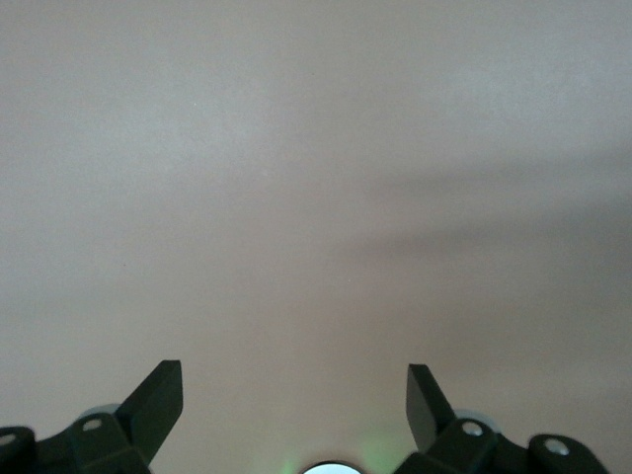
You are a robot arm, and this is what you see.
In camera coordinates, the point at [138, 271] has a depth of 59.1 cm.
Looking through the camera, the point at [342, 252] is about 58.9 cm away.
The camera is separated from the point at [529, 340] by 62.7 cm.
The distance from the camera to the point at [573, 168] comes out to 56.4 cm.
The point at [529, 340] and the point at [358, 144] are 42.6 cm apart.
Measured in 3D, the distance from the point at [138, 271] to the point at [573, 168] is 67.6 cm.
